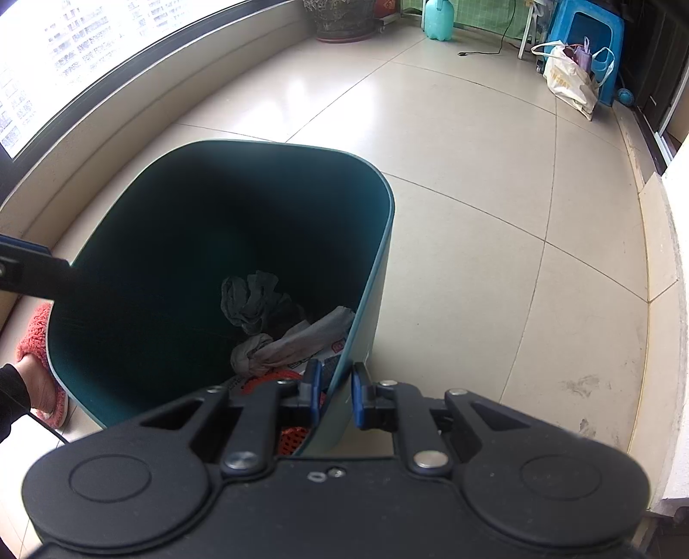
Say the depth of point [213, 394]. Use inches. 3.4 inches
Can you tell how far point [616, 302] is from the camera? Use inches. 16.4 inches
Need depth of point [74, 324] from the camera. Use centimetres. 18.2 centimetres
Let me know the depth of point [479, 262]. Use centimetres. 47.8 centimetres
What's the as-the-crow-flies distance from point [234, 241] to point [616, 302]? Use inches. 23.6 inches
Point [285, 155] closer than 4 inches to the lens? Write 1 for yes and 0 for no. 0
